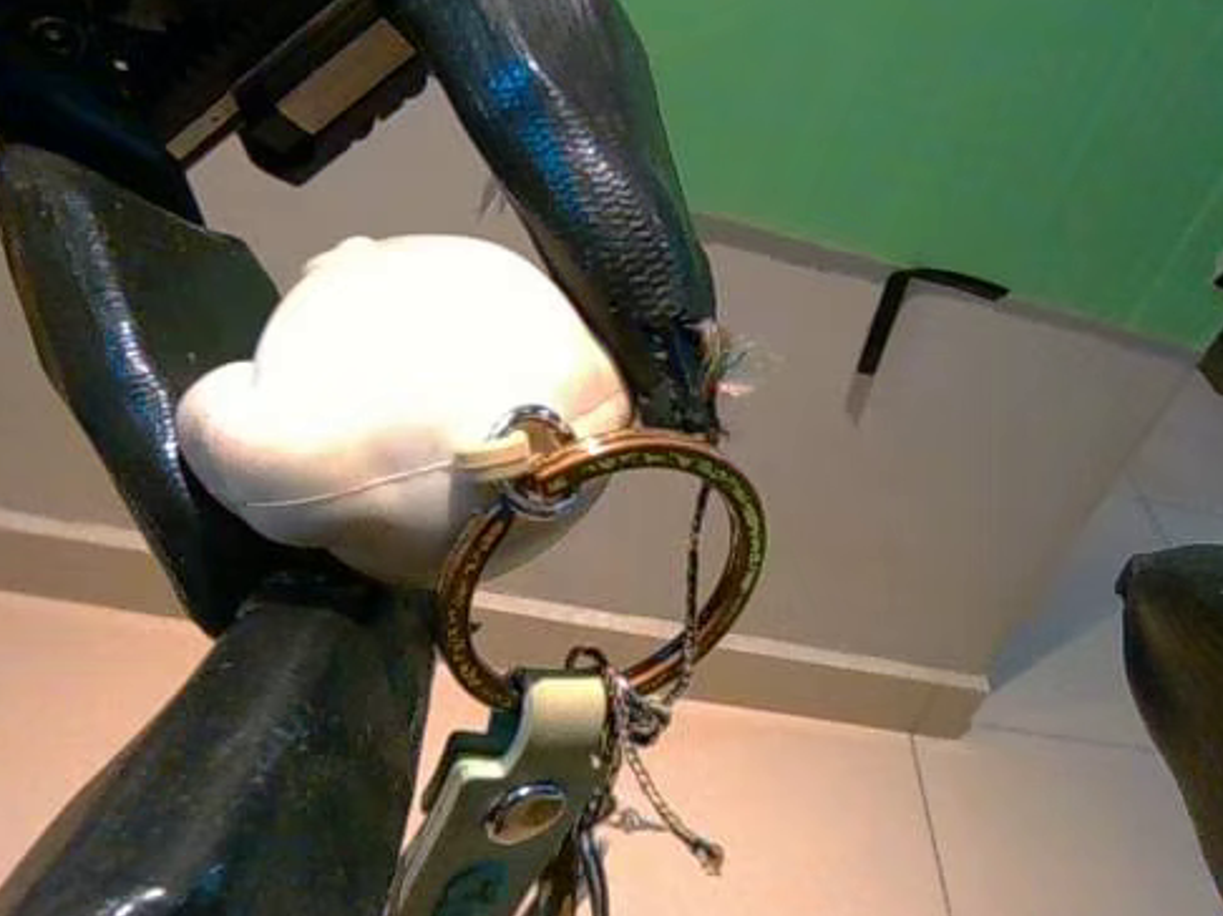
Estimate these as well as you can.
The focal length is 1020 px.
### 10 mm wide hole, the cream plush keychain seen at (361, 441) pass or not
no

